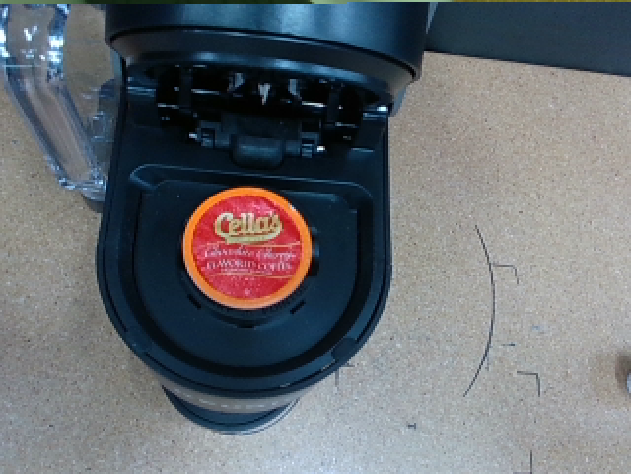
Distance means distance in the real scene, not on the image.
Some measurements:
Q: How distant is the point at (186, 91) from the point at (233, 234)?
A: 6.5 cm.
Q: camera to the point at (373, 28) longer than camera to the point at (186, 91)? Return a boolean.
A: False
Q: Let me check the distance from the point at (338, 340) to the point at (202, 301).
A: 5.6 cm.
